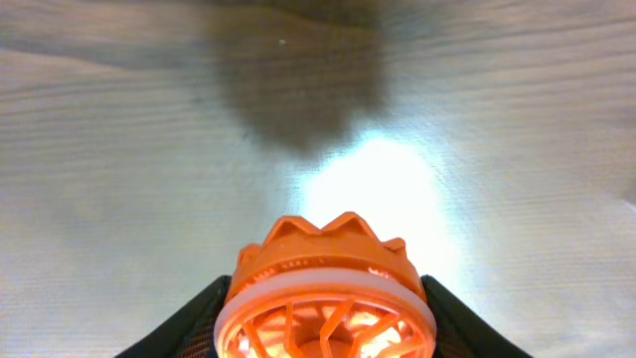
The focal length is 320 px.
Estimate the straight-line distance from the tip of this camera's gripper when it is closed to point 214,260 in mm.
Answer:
90

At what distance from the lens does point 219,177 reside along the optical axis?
14.0 cm

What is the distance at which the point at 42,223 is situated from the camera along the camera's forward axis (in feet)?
0.503

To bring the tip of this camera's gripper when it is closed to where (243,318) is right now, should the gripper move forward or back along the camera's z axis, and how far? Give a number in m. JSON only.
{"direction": "back", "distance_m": 0.028}

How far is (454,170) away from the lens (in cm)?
13.9

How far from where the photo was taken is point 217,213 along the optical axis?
0.151 meters

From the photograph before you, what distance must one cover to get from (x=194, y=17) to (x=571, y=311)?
25.2 centimetres

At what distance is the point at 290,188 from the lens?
14.3 centimetres

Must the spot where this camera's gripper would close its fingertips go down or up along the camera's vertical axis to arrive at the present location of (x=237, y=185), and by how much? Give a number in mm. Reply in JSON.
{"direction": "up", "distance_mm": 31}

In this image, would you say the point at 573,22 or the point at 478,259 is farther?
the point at 478,259

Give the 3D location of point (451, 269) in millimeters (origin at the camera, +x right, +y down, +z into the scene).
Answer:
(71, 48, 172)

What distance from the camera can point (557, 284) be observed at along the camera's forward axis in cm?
18.0

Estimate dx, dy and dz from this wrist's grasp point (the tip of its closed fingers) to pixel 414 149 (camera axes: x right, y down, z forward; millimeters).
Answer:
(40, -46, 38)

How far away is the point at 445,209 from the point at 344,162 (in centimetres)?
5.4

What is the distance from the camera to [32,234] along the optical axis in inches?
6.18

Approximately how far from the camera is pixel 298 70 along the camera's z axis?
0.116 m

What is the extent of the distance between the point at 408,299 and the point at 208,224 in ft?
0.371

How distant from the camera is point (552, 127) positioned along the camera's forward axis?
12.8cm

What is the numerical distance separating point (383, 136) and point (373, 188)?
2.5cm

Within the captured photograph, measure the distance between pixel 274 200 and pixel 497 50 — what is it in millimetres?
105

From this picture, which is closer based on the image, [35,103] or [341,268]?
[341,268]

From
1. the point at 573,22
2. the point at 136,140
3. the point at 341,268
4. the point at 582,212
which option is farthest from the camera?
the point at 582,212

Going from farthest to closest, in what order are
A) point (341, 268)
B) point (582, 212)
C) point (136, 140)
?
point (582, 212) > point (136, 140) > point (341, 268)

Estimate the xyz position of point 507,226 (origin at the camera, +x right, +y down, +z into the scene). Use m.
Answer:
(0.091, 0.023, 0.156)

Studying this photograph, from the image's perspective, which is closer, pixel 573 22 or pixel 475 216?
pixel 573 22

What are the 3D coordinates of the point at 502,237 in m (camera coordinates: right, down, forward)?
(0.091, 0.029, 0.160)
